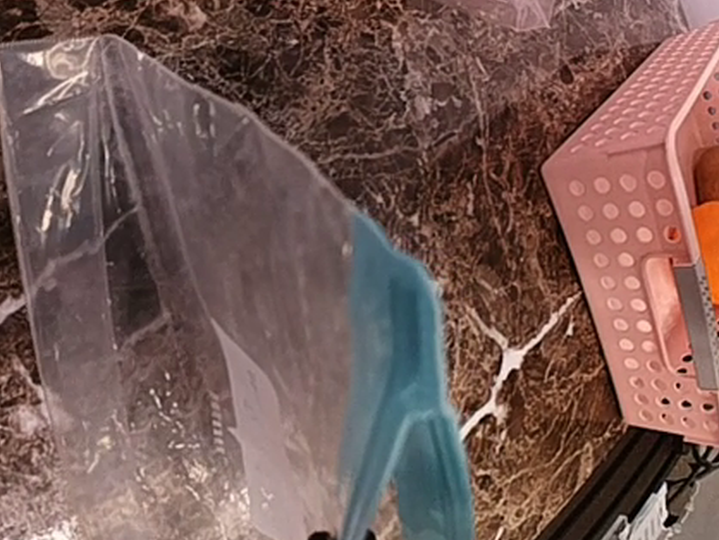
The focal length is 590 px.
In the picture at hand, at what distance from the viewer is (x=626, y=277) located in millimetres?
298

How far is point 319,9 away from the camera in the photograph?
0.732 feet

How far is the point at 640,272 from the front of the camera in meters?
0.29

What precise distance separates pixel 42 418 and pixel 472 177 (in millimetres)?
210

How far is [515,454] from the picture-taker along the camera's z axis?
293mm

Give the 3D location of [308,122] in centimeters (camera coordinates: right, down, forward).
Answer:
(-1.9, -5.6, 21.9)

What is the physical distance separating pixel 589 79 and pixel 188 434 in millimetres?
319

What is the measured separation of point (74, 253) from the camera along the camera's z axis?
164 mm

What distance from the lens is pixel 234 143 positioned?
199 mm

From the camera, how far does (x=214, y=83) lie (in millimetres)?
195

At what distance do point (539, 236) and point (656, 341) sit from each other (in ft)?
0.30

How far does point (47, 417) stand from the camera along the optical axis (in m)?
0.16

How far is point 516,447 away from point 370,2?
0.754 ft

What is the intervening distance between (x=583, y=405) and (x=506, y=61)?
20.5 centimetres

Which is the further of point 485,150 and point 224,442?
point 485,150

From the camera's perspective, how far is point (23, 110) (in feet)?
0.51

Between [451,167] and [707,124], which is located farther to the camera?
[707,124]

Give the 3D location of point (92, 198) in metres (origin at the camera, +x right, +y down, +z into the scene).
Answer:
(-0.082, -0.021, 0.167)

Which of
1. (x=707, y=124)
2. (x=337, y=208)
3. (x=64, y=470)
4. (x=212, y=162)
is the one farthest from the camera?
(x=707, y=124)

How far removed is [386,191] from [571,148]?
12.2cm

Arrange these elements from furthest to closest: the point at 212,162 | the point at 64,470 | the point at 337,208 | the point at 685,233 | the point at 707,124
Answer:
the point at 707,124, the point at 685,233, the point at 337,208, the point at 212,162, the point at 64,470

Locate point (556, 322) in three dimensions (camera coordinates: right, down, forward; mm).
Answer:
(109, 30, 315)
